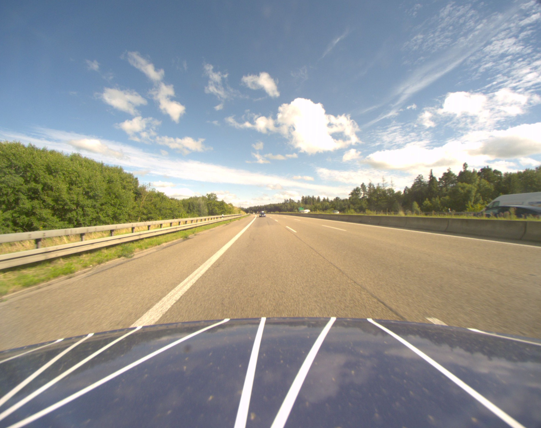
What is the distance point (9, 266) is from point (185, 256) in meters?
4.39

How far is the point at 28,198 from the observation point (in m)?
19.3

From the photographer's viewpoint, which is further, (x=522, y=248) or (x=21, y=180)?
(x=21, y=180)

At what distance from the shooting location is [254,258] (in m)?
7.41

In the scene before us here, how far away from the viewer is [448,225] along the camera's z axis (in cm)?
1237

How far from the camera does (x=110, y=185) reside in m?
25.3

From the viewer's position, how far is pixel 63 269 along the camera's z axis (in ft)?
18.5

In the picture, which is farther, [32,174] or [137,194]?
[137,194]

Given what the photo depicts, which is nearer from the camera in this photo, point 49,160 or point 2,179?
point 2,179

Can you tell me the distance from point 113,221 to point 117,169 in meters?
12.0

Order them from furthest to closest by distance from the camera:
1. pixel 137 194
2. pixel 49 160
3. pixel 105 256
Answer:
pixel 137 194 > pixel 49 160 > pixel 105 256

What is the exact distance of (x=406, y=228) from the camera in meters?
15.3

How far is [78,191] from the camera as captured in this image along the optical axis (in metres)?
21.1

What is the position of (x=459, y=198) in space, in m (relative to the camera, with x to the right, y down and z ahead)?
(70.48, -5.68, 79.51)

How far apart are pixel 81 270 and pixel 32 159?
24107 millimetres

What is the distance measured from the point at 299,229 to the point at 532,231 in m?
12.0

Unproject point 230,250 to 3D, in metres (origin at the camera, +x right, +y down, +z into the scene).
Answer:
(-1.75, 1.58, 8.81)

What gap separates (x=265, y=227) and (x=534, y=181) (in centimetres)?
10669

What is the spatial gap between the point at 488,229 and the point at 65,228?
108 ft

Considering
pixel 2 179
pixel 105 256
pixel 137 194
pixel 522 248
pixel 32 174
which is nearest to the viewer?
pixel 105 256

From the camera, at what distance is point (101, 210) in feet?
76.5

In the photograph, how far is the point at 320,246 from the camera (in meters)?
9.36

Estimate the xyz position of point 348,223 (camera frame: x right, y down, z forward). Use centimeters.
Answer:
(813, 103, 2187)
